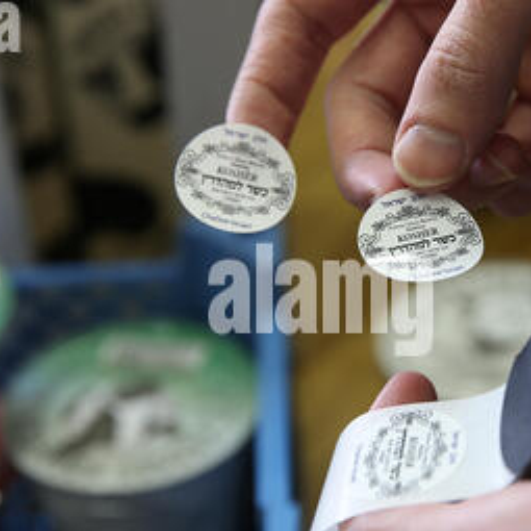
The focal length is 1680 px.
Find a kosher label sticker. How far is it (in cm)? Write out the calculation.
Pixel: (407, 454)
Opposite edges: (350, 484), (459, 427)
Size in the image = √((459 - 350)² + (484 - 427)²) = 123 px
True size ≈ 2.9 cm
Depth = focal length · true size / size in the image = 1680 · 2.9 / 123 = 39.6 cm
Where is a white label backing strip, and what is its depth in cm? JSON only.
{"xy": [400, 477], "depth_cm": 39.3}
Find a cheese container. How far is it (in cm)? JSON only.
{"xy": [138, 448], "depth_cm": 68.4}
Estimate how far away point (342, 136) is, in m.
0.457
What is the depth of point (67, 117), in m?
0.800
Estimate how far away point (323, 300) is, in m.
0.443
